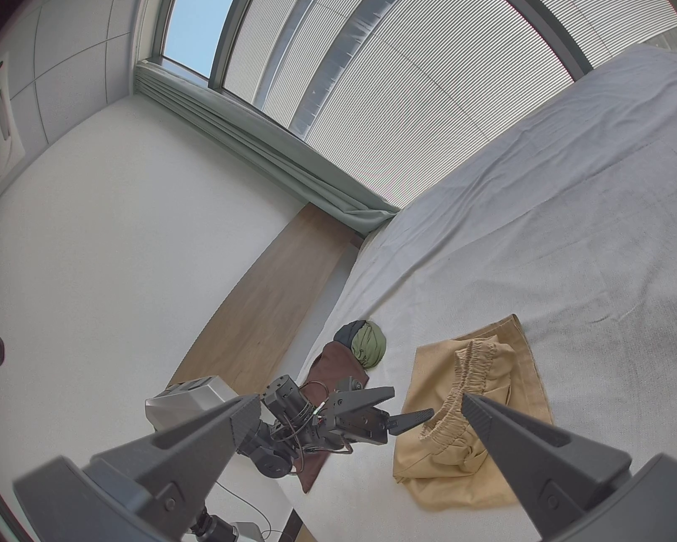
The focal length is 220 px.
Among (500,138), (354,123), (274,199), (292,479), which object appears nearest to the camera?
(292,479)

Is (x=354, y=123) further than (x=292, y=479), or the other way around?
(x=354, y=123)

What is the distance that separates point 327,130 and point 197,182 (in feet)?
2.87

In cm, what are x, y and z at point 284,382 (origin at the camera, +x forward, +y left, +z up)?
(29.7, 8.3, -16.5)

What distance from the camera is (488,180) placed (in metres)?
0.60

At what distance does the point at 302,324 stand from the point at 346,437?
3.069 ft

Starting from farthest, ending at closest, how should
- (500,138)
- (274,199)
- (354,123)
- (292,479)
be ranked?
(274,199), (354,123), (500,138), (292,479)

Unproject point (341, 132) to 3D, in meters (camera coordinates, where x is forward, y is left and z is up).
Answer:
(1.159, -0.002, 0.803)

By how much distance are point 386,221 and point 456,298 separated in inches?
39.11

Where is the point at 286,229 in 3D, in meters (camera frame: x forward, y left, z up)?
(1.339, 0.322, 0.258)

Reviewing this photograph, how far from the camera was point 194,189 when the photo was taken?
1197 mm

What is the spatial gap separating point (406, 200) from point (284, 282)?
0.89m

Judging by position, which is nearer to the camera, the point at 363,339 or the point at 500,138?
the point at 363,339

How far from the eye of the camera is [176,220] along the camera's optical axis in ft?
3.54

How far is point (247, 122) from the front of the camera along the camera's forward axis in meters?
1.19

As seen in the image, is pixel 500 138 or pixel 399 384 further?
pixel 500 138

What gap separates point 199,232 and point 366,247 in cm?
99.1

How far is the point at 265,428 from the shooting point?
274mm

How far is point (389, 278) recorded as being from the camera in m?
0.79

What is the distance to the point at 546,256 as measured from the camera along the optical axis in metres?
0.28

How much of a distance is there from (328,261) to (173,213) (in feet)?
3.20

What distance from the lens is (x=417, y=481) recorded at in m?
0.21

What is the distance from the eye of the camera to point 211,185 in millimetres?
1264
